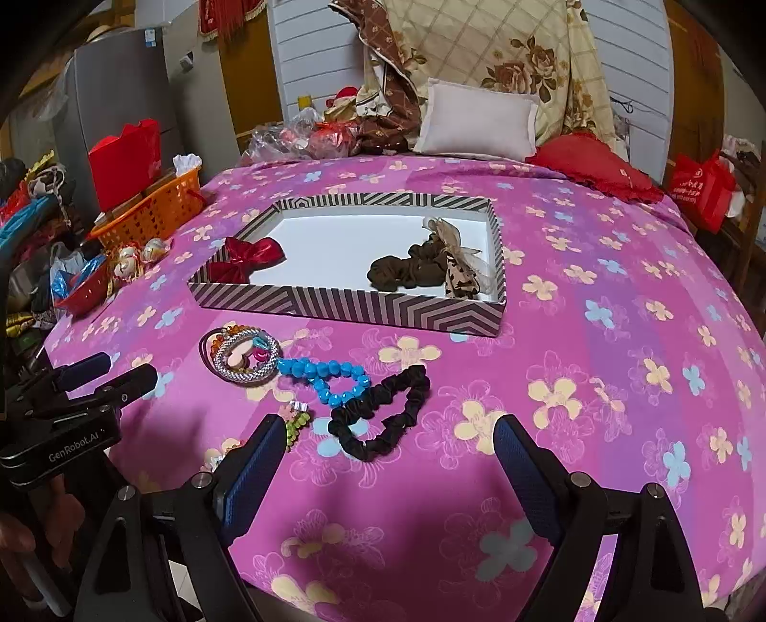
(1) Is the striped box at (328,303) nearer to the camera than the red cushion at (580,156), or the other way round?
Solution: the striped box
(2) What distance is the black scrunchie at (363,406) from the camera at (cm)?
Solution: 18.8 centimeters
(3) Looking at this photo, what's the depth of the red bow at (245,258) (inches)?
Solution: 12.8 inches
